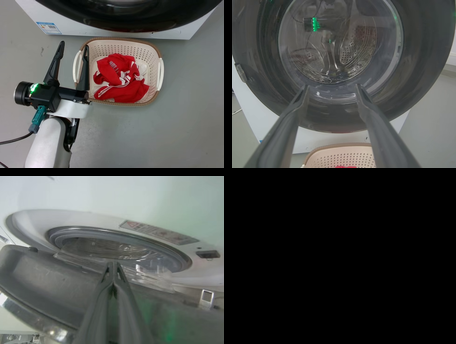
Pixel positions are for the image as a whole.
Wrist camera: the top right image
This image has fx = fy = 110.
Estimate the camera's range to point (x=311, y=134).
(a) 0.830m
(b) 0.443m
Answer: (b)
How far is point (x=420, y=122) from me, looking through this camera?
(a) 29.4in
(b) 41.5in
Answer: (a)
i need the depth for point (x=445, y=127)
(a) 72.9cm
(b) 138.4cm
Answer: (a)
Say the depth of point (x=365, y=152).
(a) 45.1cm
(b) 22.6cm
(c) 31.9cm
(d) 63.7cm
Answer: (a)
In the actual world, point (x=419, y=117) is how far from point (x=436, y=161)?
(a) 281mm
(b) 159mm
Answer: (a)
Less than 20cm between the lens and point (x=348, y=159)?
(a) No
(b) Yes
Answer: (a)
